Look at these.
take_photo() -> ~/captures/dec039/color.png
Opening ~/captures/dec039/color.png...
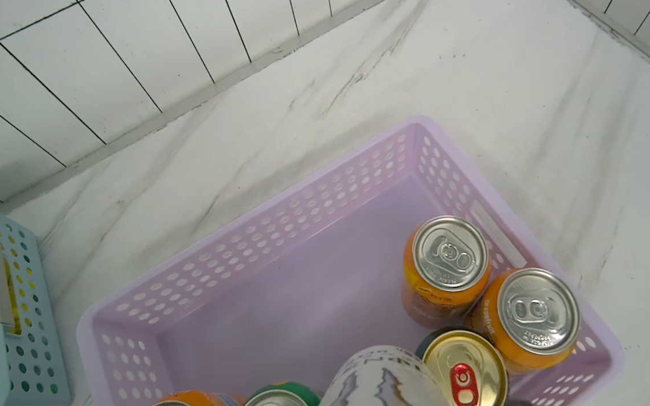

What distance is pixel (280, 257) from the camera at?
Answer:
0.387 metres.
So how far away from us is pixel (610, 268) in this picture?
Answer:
0.345 metres.
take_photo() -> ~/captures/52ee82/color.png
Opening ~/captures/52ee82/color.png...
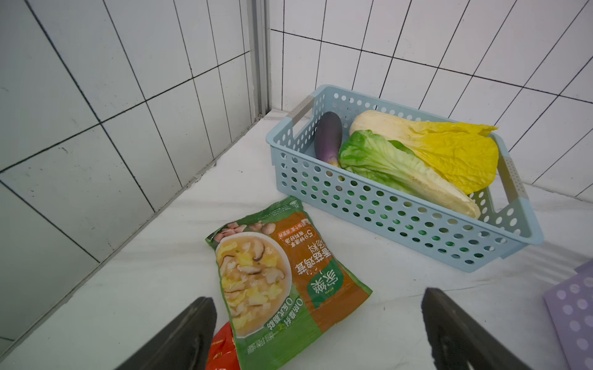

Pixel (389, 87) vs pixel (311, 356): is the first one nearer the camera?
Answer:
Nope.
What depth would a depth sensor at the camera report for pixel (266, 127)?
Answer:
0.434 metres.
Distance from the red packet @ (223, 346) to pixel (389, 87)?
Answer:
0.446 metres.
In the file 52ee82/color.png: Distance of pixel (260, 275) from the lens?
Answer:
0.198 metres.
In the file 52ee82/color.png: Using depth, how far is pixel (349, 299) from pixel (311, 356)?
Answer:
0.055 metres.
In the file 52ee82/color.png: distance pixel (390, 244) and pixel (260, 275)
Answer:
0.159 metres.
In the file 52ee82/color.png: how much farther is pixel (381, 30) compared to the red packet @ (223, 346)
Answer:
0.201 metres.
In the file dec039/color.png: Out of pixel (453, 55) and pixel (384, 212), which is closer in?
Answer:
Pixel (384, 212).
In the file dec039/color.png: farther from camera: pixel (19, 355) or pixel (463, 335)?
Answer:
Pixel (19, 355).
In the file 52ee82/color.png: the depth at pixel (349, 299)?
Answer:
0.199 metres.
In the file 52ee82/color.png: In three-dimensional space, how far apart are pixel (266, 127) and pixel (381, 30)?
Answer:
0.264 metres.
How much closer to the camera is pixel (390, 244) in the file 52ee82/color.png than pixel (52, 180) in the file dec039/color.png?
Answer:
0.212 metres.
